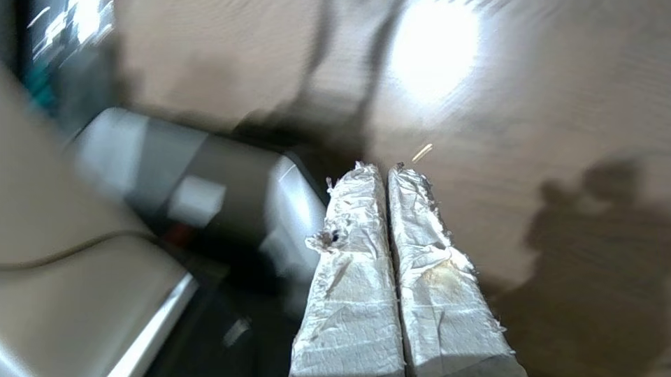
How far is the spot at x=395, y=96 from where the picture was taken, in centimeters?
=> Approximately 66.7 centimeters.
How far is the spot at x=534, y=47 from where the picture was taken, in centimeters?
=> Approximately 59.1 centimeters.
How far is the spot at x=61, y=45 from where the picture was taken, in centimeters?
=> Approximately 78.1 centimeters.
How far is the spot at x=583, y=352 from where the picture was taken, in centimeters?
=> Approximately 63.8 centimeters.
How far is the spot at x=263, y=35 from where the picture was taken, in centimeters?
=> Approximately 72.6 centimeters.
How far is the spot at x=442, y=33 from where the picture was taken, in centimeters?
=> Approximately 63.0 centimeters.
